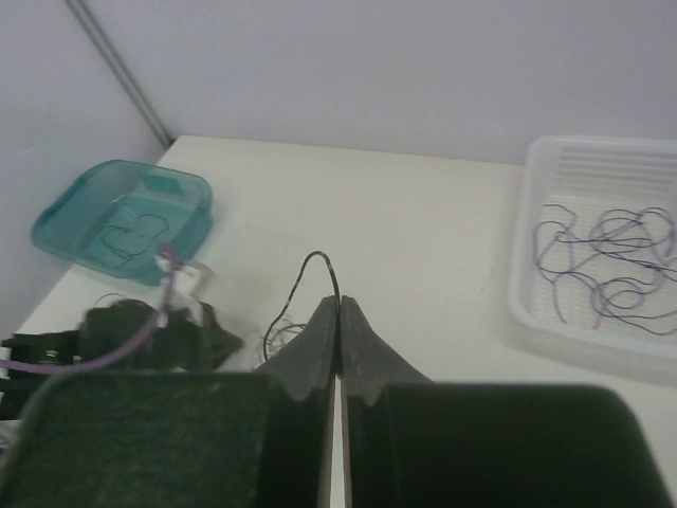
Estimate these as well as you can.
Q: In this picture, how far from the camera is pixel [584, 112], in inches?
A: Pixel [584, 112] sits about 25.9 inches away.
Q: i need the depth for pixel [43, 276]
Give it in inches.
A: About 35.2 inches.
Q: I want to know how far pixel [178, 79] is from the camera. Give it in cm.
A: 92.4 centimetres, roughly.
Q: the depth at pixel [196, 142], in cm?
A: 104.0 centimetres from the camera.
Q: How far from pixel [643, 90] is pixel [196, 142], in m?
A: approx 0.924 metres
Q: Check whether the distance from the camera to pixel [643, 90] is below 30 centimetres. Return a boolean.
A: false
